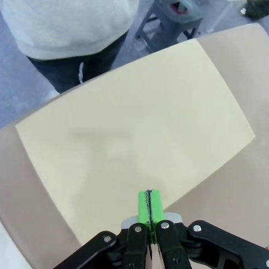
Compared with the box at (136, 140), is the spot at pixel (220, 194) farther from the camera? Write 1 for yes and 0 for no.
1

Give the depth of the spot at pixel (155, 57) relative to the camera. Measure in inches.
12.2 in

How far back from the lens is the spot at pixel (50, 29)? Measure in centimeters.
36.1 cm

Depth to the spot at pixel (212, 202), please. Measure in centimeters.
41.4 cm

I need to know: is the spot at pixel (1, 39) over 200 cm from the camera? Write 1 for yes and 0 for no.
0

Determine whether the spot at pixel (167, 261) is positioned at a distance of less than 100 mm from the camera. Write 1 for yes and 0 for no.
1

